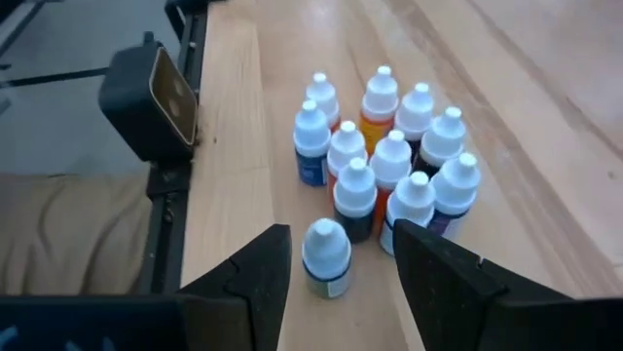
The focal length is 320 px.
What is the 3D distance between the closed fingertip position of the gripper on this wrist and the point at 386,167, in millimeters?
34

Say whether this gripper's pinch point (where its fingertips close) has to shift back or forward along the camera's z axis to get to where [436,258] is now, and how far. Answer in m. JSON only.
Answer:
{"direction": "back", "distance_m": 0.032}

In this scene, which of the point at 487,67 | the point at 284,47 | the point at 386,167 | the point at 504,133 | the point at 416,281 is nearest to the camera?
the point at 416,281

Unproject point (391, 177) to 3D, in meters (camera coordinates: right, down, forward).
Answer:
(0.032, 0.000, 0.127)

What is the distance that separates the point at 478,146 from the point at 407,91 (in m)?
0.059

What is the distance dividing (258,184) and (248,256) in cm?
9.8

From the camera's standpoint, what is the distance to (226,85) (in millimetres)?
226

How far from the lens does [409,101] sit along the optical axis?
0.142 m

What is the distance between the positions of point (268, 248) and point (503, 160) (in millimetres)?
147

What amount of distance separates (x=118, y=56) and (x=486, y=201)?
20.1 centimetres

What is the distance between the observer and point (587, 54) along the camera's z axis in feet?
0.713

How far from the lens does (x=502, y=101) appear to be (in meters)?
0.196

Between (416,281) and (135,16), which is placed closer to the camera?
(416,281)

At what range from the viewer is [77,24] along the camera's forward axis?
2.001 meters

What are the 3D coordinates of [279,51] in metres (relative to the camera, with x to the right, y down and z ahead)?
(-0.026, -0.098, 0.246)

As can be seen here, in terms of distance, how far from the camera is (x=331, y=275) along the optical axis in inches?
4.50

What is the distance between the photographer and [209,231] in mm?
157

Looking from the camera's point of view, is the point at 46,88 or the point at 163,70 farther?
the point at 46,88

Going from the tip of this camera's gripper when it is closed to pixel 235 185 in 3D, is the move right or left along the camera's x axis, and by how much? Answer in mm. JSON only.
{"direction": "left", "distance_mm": 53}

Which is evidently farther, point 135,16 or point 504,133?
point 135,16

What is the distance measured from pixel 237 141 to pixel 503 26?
0.223m

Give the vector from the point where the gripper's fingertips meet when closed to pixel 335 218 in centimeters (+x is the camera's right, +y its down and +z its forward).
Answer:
(-0.1, 0.0, 3.2)

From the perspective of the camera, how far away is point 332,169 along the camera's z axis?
0.450ft

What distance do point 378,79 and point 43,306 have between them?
0.142 metres

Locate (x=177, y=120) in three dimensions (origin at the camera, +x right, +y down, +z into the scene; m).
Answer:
(-0.072, -0.030, 0.167)

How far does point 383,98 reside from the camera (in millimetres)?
150

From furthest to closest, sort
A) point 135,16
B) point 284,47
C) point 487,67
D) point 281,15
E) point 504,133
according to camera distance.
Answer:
1. point 135,16
2. point 281,15
3. point 284,47
4. point 487,67
5. point 504,133
